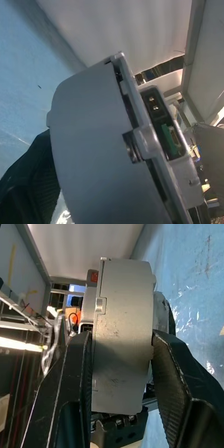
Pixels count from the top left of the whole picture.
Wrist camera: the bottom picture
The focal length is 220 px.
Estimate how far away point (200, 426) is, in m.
0.061
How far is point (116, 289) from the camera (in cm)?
9.5
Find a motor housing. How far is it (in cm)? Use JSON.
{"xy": [122, 333], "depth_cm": 9.0}
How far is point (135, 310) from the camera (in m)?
0.092
